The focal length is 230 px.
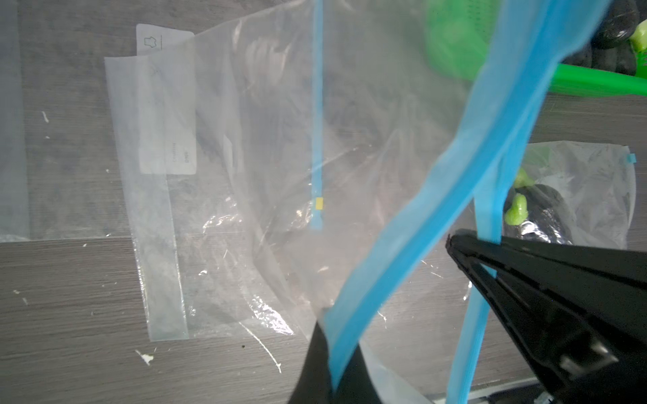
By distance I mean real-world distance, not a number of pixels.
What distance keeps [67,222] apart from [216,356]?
0.192m

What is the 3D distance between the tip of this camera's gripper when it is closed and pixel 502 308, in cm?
9.6

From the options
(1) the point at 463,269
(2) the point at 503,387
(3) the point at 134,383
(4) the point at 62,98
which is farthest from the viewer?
(2) the point at 503,387

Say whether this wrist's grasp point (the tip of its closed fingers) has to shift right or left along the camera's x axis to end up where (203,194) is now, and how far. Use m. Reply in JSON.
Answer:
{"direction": "left", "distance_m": 0.133}

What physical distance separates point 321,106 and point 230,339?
0.264m

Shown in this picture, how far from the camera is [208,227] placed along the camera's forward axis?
0.242 m

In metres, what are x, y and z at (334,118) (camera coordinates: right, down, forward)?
(0.006, -0.080, 0.253)

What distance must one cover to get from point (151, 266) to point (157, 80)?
0.573ft

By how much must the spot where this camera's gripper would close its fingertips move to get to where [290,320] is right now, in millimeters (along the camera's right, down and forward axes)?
(-45, 89, 171)

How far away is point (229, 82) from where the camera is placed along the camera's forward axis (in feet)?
0.778

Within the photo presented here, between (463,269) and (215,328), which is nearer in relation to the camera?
(463,269)

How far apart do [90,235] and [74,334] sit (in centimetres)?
9.2

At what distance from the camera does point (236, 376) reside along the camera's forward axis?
0.838 ft

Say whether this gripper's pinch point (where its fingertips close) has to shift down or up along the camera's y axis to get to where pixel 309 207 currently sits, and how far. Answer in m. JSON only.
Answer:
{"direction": "up", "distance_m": 0.037}

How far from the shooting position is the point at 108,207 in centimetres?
22.0

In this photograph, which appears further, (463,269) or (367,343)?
(367,343)

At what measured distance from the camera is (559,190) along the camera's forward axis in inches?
12.10

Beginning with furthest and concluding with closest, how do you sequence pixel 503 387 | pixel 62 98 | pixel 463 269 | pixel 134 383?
pixel 503 387, pixel 134 383, pixel 62 98, pixel 463 269

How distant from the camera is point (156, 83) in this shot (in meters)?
0.223

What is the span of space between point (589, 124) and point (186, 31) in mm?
567

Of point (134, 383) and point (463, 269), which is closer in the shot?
point (463, 269)

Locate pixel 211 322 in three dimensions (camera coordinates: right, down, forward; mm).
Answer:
(-129, 131, 247)

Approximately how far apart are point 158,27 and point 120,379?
1.096ft

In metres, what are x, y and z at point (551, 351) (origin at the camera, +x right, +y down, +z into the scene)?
(0.099, 0.066, 0.101)

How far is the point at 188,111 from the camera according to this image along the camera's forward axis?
231 mm

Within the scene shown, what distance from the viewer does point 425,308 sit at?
302 millimetres

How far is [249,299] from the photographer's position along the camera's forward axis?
0.838 ft
